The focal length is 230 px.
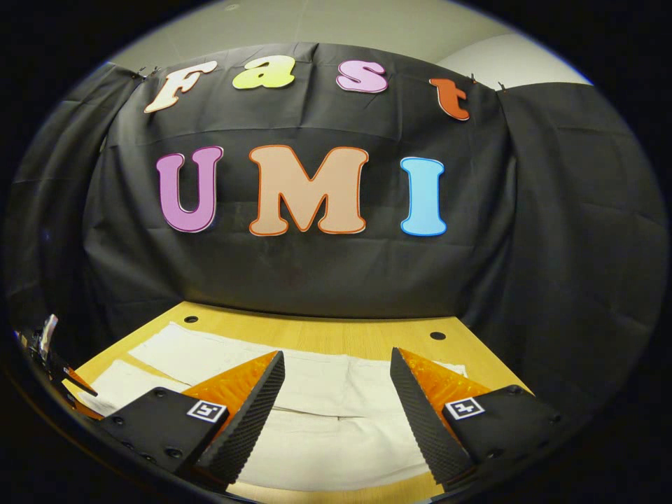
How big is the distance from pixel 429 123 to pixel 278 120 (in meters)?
0.471

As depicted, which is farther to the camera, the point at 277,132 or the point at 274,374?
the point at 277,132

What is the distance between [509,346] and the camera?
1.989 ft

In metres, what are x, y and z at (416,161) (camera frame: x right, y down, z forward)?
(0.237, -0.307, 0.586)

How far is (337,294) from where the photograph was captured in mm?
657

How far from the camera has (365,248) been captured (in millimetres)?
618

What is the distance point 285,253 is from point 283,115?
462mm

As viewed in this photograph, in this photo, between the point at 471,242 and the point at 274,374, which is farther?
the point at 471,242

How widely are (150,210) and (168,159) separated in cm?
19.7

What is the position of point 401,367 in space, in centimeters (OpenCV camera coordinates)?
(4.2, 8.5, 12.2)

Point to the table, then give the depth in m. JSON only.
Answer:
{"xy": [309, 332], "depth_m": 0.601}

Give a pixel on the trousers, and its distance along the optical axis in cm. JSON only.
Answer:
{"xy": [337, 421], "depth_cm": 29.1}

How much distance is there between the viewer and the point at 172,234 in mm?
574

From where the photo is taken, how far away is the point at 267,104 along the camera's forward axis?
0.515m

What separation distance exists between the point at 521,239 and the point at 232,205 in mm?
971

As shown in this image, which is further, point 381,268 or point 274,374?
point 381,268

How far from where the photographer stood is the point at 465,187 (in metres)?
0.619

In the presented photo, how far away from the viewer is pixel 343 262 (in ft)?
2.054

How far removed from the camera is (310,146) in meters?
0.553
